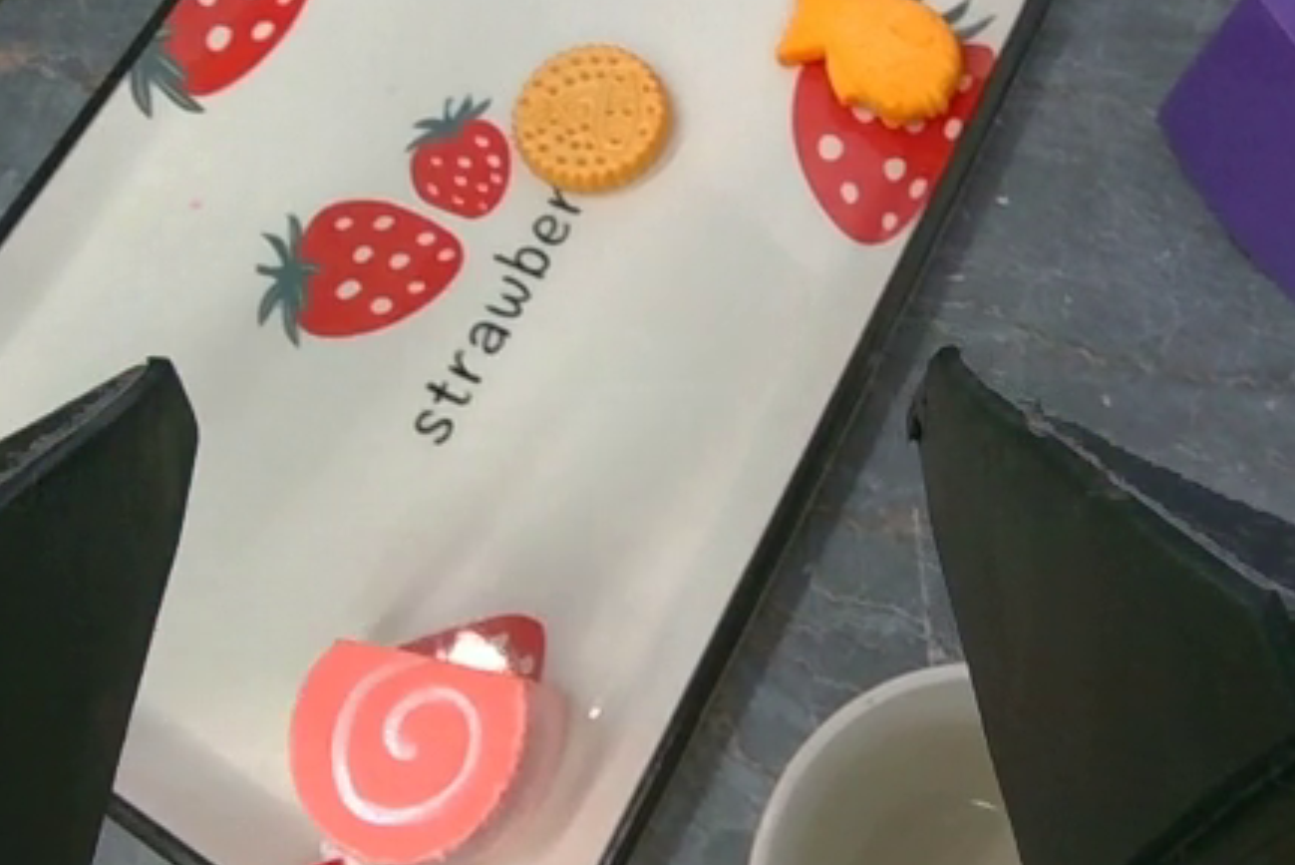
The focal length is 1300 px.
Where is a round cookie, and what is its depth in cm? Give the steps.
Position in the image: (593, 118)
Endpoints: (519, 143), (664, 95)
Apparent size = sqrt((664 - 519)^2 + (143 - 95)^2) = 153 px
Real size ≈ 4.5 cm
Depth = focal length * real size / apparent size = 1300 * 4.5 / 153 = 38.2 cm
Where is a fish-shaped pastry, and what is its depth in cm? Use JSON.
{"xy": [883, 43], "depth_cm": 36.9}
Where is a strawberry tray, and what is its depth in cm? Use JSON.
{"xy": [521, 381], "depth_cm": 36.6}
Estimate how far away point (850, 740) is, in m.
0.22
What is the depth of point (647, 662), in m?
0.32
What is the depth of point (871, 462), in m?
0.34
